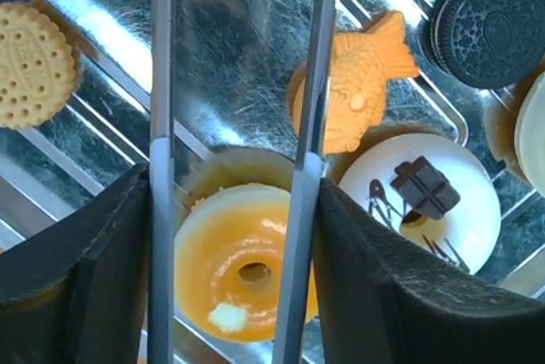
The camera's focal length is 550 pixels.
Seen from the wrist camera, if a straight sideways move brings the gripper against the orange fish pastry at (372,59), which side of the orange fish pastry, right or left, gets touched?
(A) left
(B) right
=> (A)
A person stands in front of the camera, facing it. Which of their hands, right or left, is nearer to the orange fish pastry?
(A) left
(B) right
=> (A)
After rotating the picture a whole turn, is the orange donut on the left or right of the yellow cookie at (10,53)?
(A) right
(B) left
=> (A)
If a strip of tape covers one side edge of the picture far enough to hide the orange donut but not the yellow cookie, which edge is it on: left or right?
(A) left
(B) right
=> (B)
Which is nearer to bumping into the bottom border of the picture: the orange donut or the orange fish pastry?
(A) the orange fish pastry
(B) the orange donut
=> (B)
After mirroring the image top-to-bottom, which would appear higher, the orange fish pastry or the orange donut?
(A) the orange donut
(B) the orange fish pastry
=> (A)
